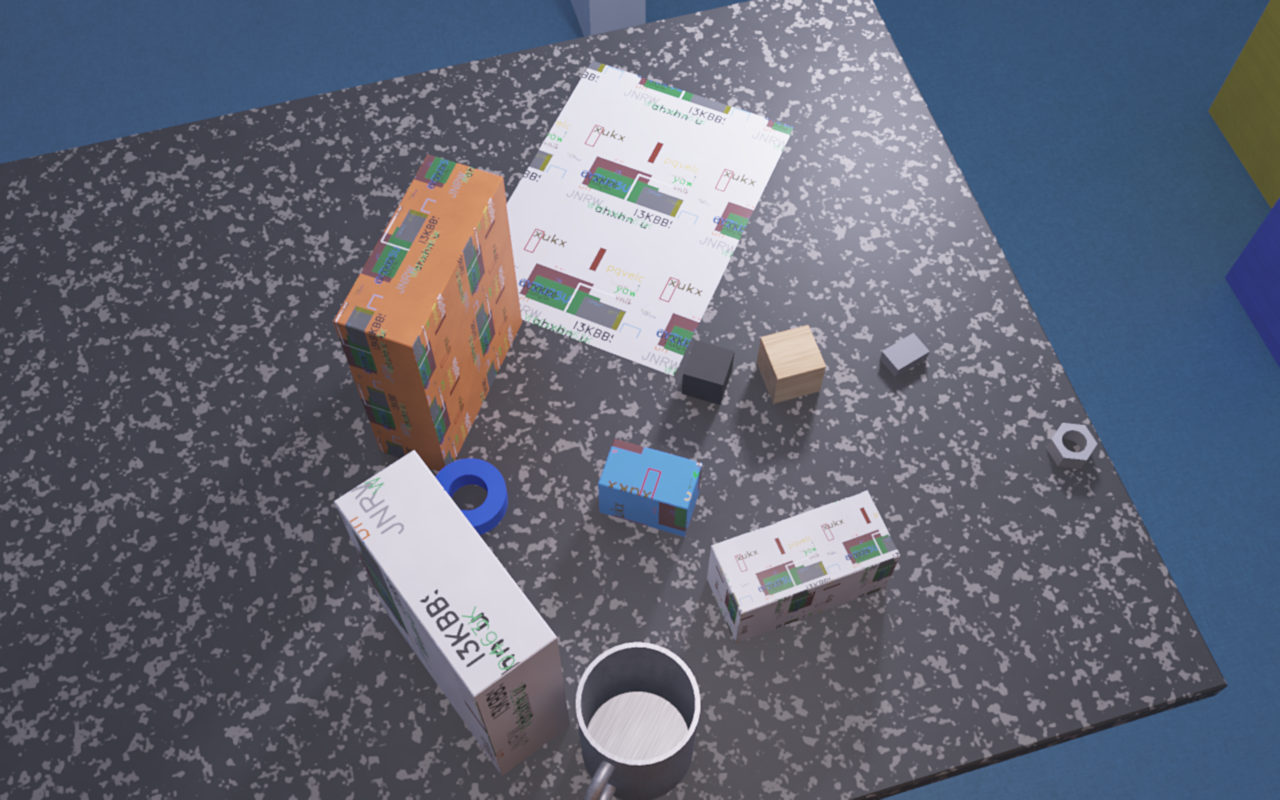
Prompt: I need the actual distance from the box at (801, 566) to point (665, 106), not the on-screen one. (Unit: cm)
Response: approx. 51 centimeters

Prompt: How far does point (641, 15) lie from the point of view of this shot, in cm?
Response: approx. 247 centimeters

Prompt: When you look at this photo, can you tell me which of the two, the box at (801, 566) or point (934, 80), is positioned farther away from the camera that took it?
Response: point (934, 80)

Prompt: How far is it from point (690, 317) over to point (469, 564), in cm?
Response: approx. 40 centimeters

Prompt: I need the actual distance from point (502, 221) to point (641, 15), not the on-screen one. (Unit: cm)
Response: approx. 155 centimeters

